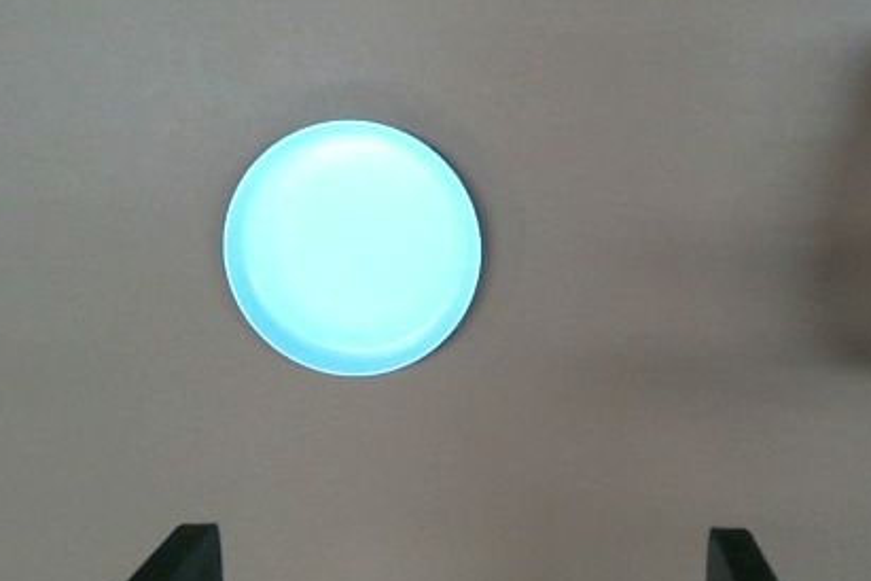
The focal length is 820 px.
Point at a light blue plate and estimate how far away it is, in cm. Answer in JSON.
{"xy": [350, 221], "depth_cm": 60.2}
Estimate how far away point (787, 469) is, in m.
0.636
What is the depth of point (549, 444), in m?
0.632
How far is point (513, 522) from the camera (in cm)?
64.1
